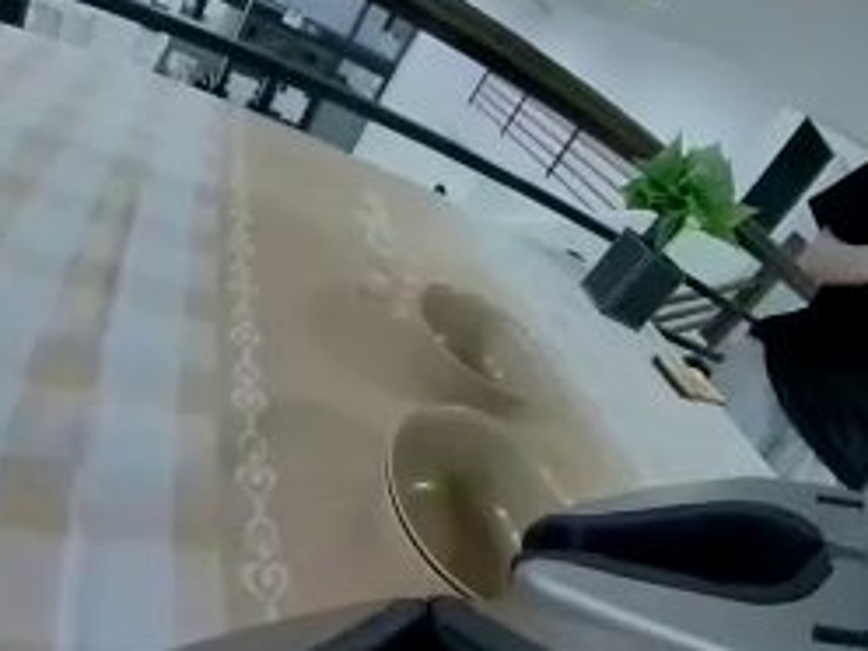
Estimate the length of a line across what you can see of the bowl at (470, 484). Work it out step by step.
Physical span ≈ 7.9 cm
Edges: (415, 543), (519, 439)
Span in pixels = √((519 - 415)² + (543 - 439)²) = 147 px
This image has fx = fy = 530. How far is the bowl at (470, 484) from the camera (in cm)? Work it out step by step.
Distance from the camera = focal length · physical span / span in pixels = 530 · 7.9 / 147 = 28.5 cm
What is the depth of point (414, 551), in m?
0.252
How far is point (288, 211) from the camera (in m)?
0.464
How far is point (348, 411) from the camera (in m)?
0.309
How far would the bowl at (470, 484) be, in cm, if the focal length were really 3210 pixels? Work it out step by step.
Distance from the camera = focal length · physical span / span in pixels = 3210 · 7.9 / 147 = 172.5 cm
